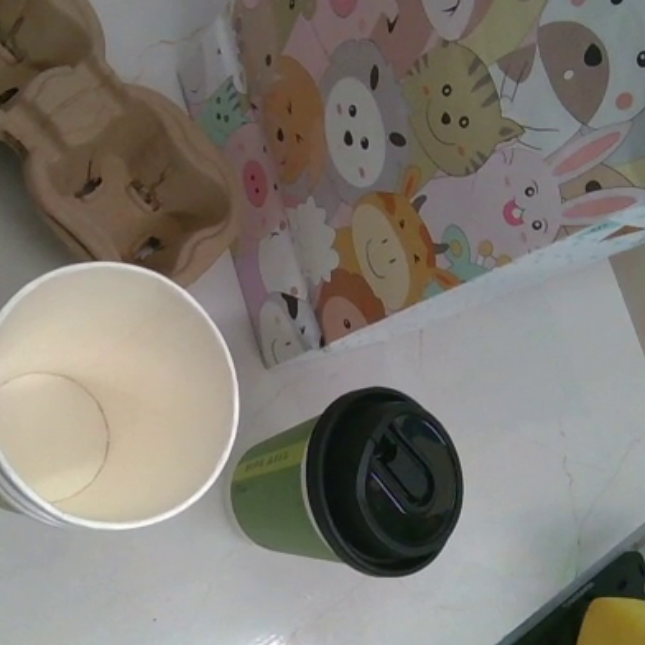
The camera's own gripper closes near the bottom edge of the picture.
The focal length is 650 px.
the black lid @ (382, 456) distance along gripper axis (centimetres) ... 18.1
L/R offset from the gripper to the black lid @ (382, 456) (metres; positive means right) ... 0.060
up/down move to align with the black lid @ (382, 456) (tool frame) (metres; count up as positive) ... -0.079
